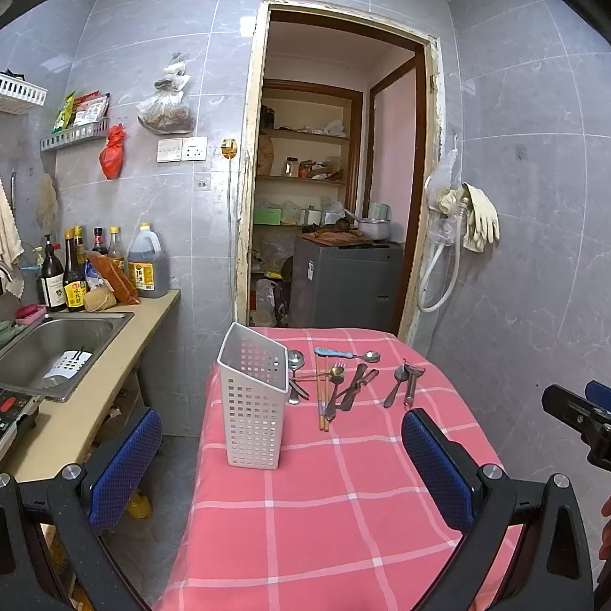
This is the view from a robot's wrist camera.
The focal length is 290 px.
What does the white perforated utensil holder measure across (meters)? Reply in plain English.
The white perforated utensil holder: about 0.08 metres.
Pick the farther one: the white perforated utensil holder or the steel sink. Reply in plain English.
the steel sink
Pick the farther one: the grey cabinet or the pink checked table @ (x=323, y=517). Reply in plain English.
The farther one is the grey cabinet.
